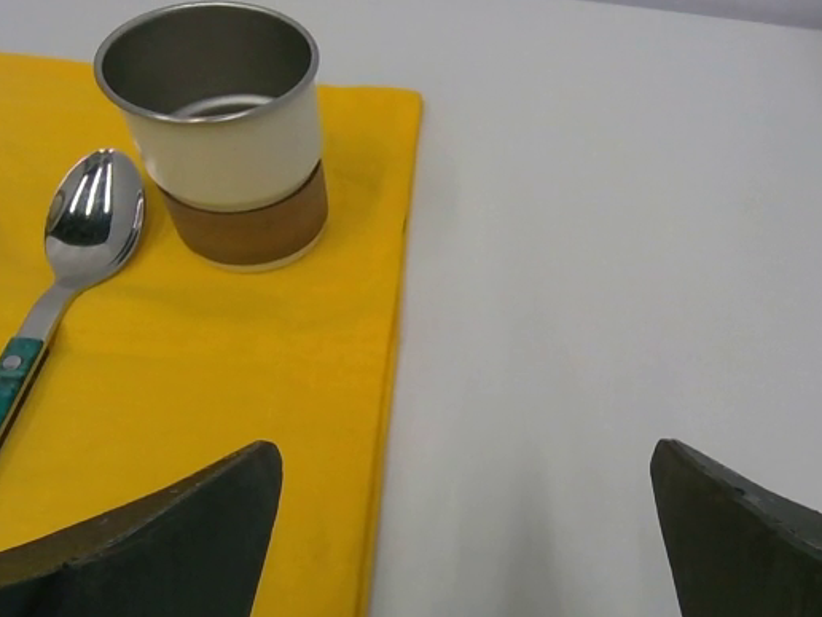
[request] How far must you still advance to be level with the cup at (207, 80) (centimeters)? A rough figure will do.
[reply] 18 centimeters along the approach axis.
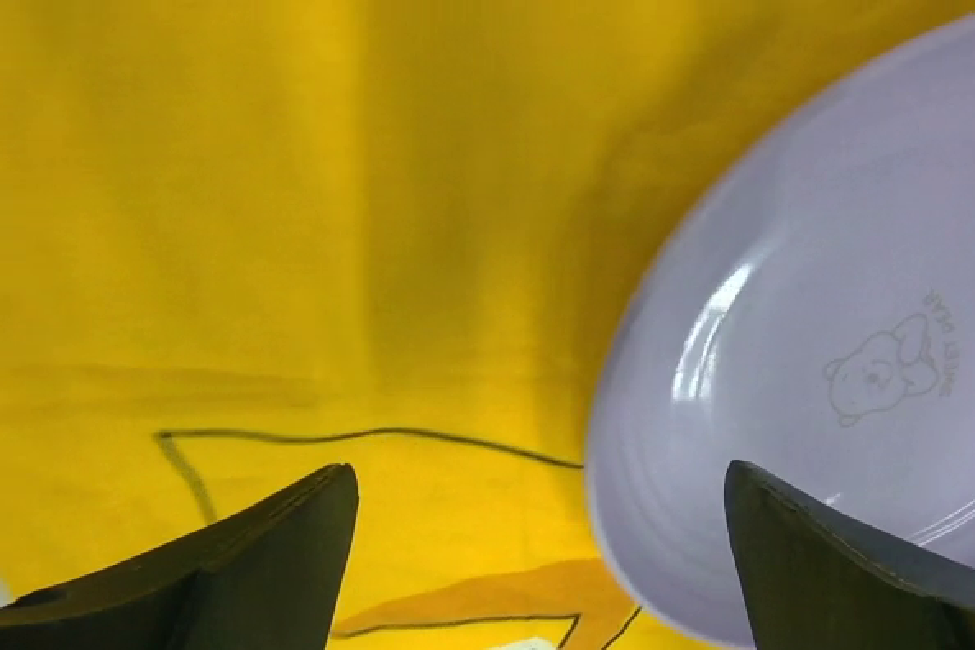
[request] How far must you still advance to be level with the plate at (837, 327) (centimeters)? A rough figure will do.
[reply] 5 centimeters along the approach axis.
